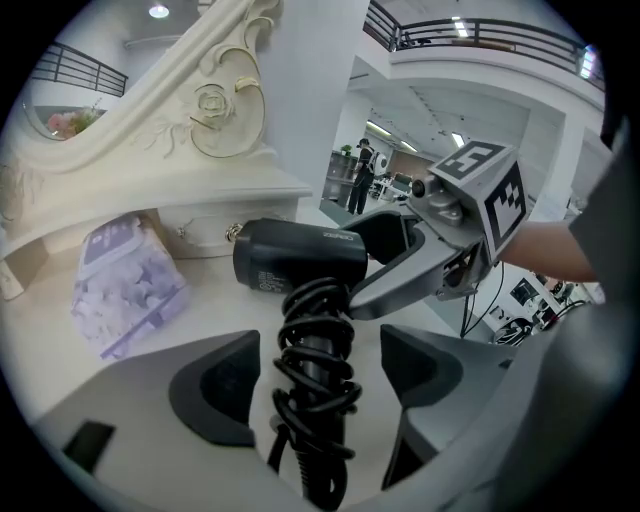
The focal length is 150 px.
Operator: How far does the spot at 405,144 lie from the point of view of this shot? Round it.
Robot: 4.05 metres.
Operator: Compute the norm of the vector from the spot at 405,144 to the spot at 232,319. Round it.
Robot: 6.21 metres.
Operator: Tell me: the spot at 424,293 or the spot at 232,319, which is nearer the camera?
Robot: The spot at 424,293.
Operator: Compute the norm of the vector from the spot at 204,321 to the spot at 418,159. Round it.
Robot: 5.96 metres.
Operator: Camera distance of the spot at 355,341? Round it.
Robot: 0.13 metres.
